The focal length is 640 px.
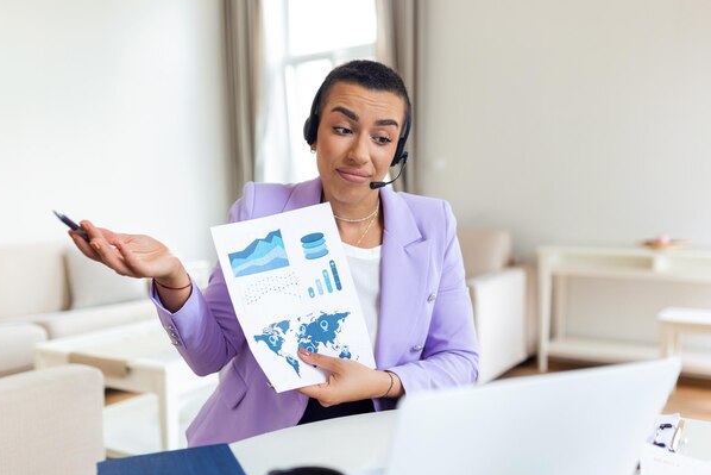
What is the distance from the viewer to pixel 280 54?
5.64 meters

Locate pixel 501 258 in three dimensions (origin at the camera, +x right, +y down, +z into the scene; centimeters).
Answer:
(95, 14, 418)

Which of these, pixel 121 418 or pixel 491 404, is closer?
pixel 491 404

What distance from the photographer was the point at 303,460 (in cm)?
81

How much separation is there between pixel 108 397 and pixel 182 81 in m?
2.77

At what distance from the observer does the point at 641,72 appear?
3960mm

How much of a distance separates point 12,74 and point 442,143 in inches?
115

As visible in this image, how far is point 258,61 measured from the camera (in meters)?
5.54

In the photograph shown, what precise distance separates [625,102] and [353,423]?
12.0ft

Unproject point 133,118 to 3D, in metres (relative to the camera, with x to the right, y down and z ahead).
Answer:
(-1.69, -0.91, 4.92)

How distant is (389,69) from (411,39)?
375cm

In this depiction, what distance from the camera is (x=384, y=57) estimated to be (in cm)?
478

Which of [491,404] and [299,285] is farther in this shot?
[299,285]

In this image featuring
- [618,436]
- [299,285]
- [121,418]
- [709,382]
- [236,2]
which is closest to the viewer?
[618,436]

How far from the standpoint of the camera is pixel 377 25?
4846 mm

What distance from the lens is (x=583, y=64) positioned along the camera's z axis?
415cm

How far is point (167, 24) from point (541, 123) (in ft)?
10.1

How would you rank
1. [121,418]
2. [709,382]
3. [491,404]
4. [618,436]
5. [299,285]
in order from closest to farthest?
1. [491,404]
2. [618,436]
3. [299,285]
4. [121,418]
5. [709,382]

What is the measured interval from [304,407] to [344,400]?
0.13 metres

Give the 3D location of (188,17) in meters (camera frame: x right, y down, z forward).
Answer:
(-1.41, -1.86, 5.45)

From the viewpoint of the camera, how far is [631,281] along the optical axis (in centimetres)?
407

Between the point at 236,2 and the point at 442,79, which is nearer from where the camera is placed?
the point at 442,79

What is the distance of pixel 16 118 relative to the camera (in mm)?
4131
